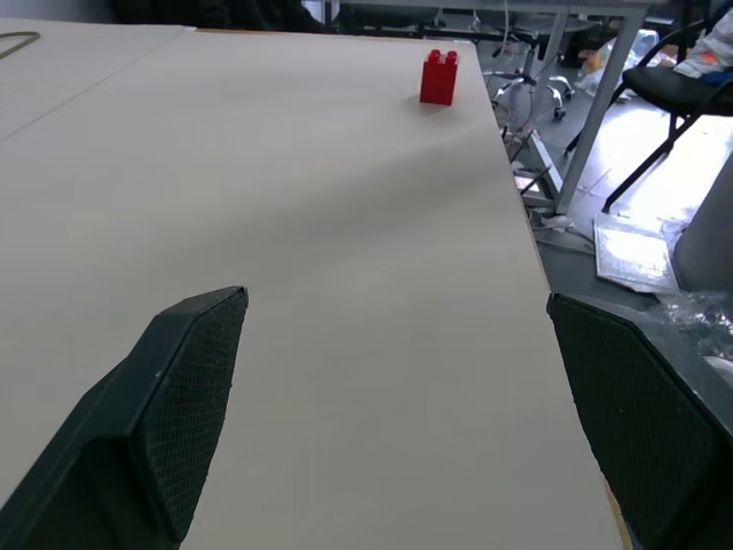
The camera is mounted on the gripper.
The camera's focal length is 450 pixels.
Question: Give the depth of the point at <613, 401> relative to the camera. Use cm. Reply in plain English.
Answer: The camera depth at the point at <613, 401> is 7.6 cm.

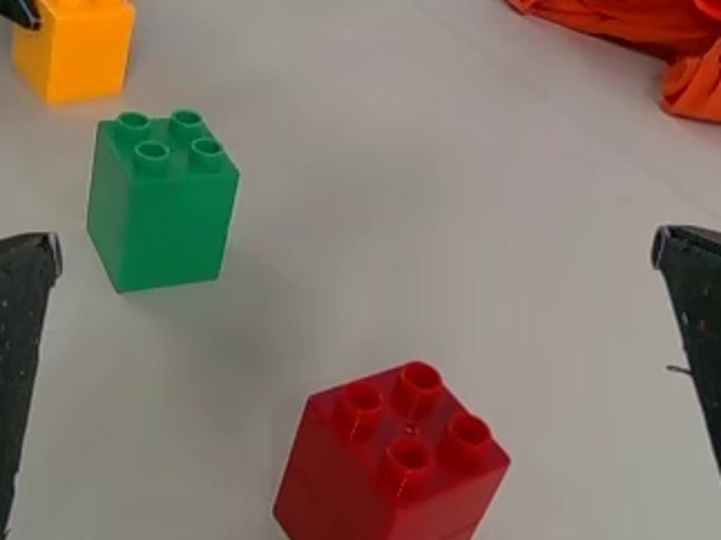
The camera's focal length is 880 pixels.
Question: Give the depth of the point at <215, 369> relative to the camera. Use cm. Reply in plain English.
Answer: The camera depth at the point at <215, 369> is 23.3 cm.

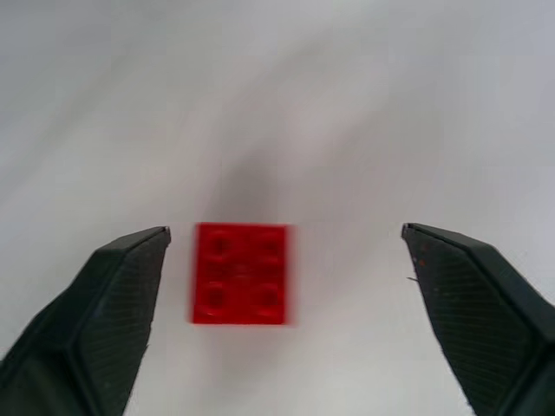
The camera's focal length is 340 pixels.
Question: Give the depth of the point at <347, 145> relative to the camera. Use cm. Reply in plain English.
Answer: The camera depth at the point at <347, 145> is 17.1 cm.

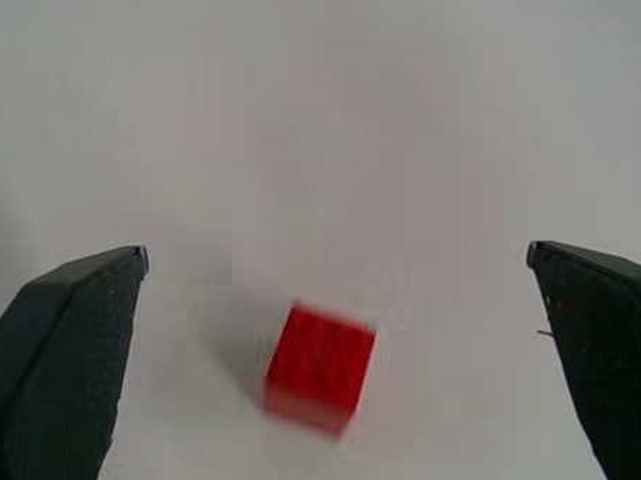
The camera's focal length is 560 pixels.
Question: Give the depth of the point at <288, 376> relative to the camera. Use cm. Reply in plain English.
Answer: The camera depth at the point at <288, 376> is 17.3 cm.

